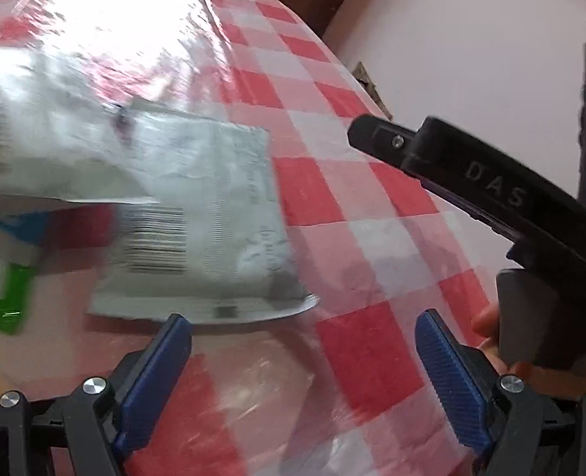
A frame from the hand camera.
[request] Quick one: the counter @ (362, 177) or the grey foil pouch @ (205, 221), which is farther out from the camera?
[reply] the counter
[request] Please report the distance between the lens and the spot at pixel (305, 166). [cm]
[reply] 22.8 centimetres
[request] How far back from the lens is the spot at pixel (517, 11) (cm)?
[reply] 51.2 centimetres
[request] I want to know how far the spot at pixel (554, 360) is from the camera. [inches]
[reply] 4.0 inches
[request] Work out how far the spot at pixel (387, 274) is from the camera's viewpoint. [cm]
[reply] 20.2 centimetres
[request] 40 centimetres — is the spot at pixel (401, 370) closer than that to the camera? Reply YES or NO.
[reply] YES
